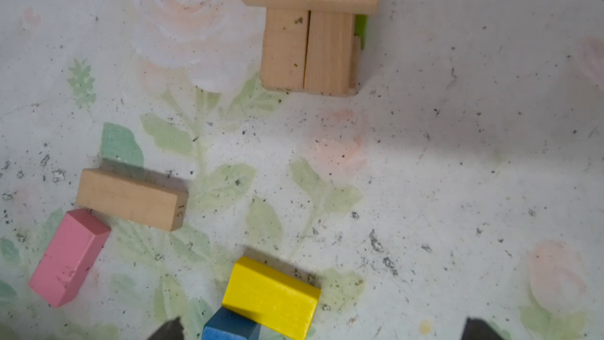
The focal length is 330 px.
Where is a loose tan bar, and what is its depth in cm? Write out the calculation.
Position in the image: (130, 199)
Edges: (79, 186), (184, 213)
Apparent size = √((184 − 79)² + (213 − 186)²) = 108 px
Actual size ≈ 7.8 cm
Distance = focal length × actual size ÷ apparent size = 330 × 7.8 ÷ 108 = 23.8 cm
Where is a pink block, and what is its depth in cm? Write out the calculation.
Position in the image: (69, 257)
Edges: (48, 246), (89, 269)
Apparent size = √((89 − 48)² + (269 − 246)²) = 47 px
Actual size ≈ 3.2 cm
Distance = focal length × actual size ÷ apparent size = 330 × 3.2 ÷ 47 = 22.5 cm
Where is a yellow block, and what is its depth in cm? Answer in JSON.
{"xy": [272, 298], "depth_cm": 21.5}
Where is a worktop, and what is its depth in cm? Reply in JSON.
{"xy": [574, 197], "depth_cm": 20.8}
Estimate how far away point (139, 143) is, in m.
0.244
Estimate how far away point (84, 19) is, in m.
0.250
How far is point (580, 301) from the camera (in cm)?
20.7
